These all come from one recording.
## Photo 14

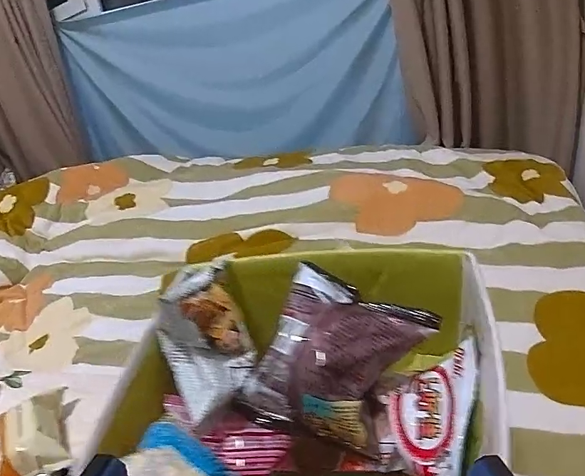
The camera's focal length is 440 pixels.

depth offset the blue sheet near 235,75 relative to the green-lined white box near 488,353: 1.224 meters.
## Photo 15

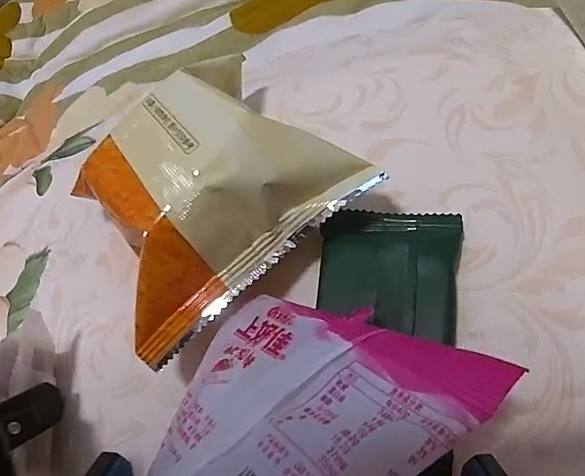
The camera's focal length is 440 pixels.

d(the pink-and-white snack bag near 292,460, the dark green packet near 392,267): 0.080 meters.
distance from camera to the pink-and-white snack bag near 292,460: 0.090 meters.
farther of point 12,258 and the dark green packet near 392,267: Point 12,258.
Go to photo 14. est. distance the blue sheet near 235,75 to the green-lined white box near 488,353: 1.421 meters.
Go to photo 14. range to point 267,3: 1.317 meters.
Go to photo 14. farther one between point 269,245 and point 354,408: Point 269,245.
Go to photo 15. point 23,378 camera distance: 0.162 meters.
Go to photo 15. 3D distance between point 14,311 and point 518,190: 0.264 meters.
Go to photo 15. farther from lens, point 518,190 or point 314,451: Point 518,190.
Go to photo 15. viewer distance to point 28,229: 0.249 meters.
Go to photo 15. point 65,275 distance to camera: 0.214 meters.
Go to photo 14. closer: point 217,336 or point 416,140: Point 217,336.
